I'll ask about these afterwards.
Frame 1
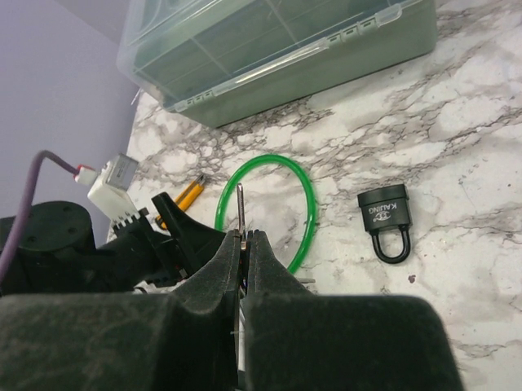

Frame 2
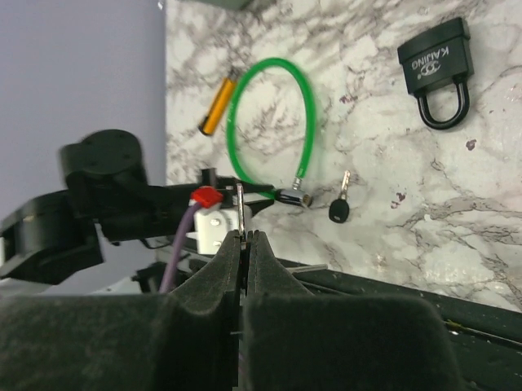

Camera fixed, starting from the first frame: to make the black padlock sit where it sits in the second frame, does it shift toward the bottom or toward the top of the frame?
toward the top
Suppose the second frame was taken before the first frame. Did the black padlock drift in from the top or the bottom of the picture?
the top
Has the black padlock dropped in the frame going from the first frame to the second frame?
no
